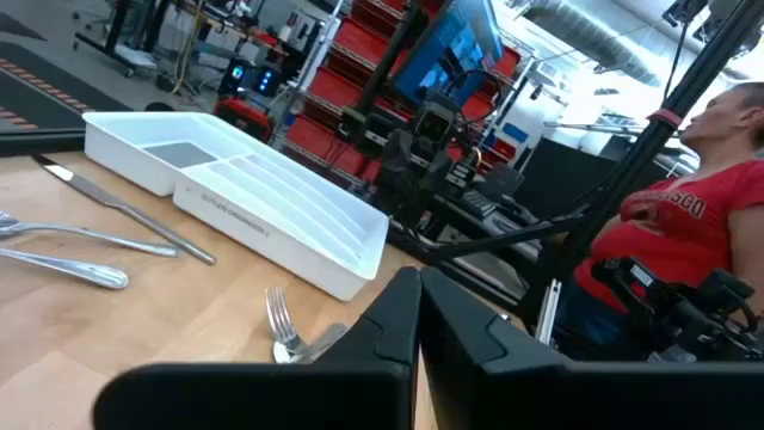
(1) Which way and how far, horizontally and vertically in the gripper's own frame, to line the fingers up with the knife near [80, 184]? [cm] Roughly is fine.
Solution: 32 centimetres left; 4 centimetres down.
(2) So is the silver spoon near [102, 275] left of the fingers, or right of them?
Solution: Left.
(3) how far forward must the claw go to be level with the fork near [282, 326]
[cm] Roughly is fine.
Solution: 20 centimetres.
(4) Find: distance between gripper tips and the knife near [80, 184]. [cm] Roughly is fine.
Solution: 42 centimetres.
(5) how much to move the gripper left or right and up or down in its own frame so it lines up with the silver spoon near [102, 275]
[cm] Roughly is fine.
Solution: 23 centimetres left; 9 centimetres down.
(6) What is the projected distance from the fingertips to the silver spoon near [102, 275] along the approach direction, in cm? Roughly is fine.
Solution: 17 centimetres.
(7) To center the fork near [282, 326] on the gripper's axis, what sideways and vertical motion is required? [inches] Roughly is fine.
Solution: 4 inches left; 6 inches down.
